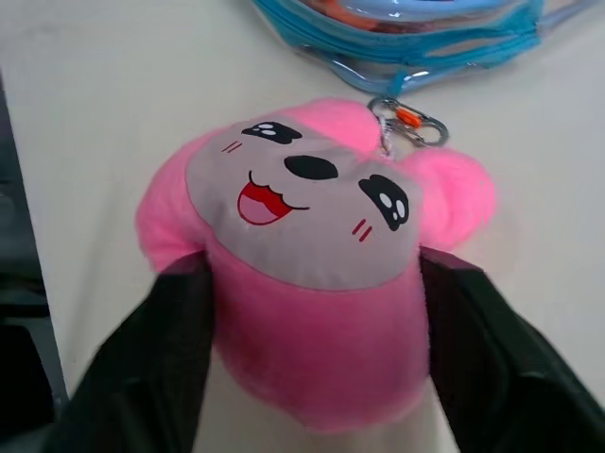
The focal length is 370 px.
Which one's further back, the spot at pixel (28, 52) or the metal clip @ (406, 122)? the spot at pixel (28, 52)
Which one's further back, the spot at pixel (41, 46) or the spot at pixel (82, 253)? the spot at pixel (41, 46)
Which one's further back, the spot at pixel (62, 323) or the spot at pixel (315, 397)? the spot at pixel (62, 323)
